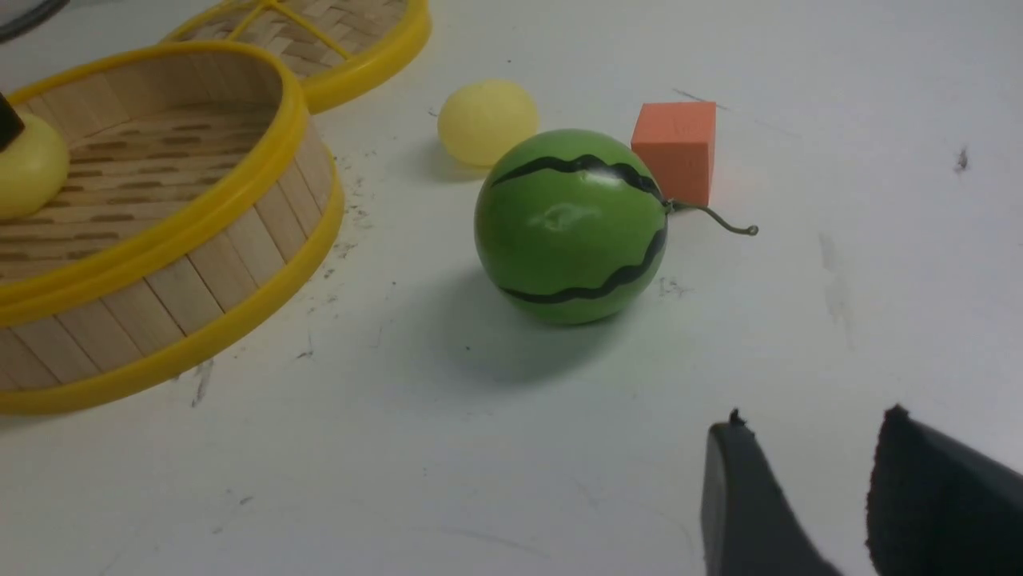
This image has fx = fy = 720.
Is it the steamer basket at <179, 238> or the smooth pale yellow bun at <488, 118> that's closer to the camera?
steamer basket
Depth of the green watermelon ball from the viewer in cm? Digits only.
25.5
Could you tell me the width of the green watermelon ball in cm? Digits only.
7.1
